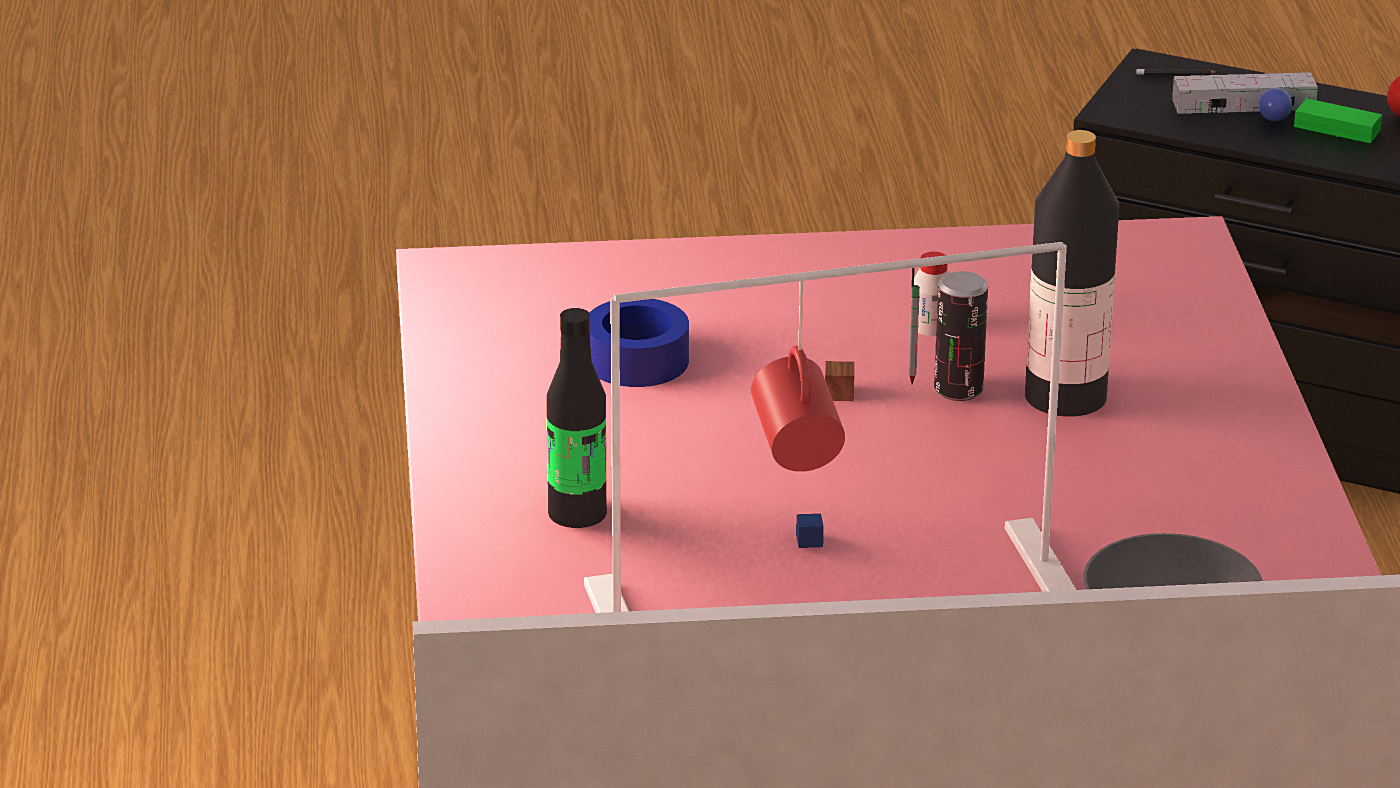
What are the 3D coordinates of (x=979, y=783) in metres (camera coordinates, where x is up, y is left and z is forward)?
(-0.351, -0.252, 3.593)

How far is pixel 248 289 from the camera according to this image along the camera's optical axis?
6157 mm

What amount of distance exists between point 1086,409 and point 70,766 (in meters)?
1.536

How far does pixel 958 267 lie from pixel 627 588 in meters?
0.763

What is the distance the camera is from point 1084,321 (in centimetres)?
418.8

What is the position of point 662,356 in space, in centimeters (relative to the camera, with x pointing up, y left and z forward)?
(4.0, 4.0, 428.4)

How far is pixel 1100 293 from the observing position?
13.713ft

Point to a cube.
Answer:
(809, 530)

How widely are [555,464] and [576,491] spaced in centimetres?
3.5

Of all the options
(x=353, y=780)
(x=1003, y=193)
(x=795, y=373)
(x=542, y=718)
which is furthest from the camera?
(x=1003, y=193)

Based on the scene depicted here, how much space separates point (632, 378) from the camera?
4.290 metres

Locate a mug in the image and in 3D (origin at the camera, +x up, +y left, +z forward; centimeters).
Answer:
(797,413), at (-1.8, -9.2, 377.2)

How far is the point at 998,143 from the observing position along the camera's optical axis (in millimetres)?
6602

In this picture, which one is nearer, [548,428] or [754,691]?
[754,691]

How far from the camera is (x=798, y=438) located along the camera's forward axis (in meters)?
3.785

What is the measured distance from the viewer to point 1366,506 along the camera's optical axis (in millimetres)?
5627

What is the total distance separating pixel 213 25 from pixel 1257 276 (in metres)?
2.210

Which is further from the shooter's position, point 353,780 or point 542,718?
point 353,780

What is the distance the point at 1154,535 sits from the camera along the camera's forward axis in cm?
392.6
